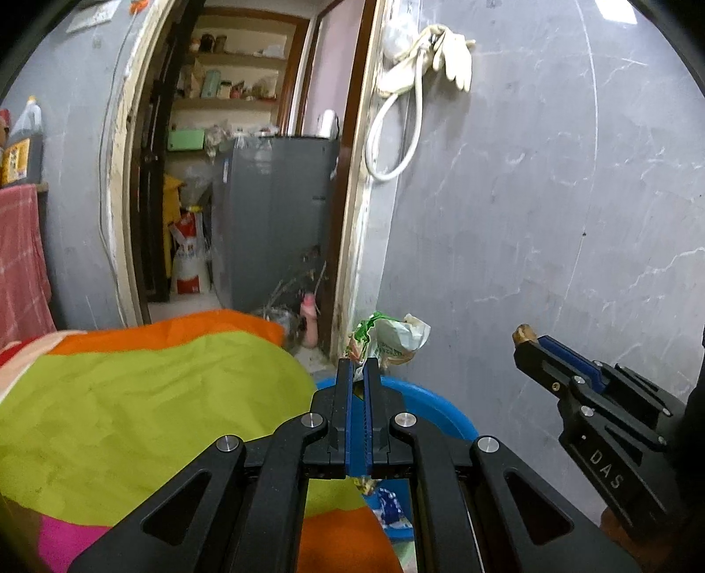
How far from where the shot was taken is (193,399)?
189 millimetres

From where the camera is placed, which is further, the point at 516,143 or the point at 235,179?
the point at 235,179

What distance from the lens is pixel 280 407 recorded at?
207 mm

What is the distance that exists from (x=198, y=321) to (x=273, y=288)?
0.876 m

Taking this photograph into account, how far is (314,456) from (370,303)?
3.040 ft

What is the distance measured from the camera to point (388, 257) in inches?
36.06

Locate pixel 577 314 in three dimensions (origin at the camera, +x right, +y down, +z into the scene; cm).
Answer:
(45.4, 3.7, 40.9)

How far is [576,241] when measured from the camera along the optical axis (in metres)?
0.395

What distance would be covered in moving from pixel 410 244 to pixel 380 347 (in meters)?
0.741

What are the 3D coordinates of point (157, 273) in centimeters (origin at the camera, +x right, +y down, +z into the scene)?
(-108.7, -13.2, 120.3)

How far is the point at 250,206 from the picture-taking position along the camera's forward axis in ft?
3.171

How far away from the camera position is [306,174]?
1.042 m

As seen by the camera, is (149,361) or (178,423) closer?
(178,423)

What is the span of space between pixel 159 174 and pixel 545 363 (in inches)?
62.28

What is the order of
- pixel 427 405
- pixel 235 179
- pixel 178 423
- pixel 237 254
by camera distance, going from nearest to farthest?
1. pixel 178 423
2. pixel 427 405
3. pixel 235 179
4. pixel 237 254

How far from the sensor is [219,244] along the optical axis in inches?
45.54

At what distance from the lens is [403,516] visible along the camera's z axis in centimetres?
38.8
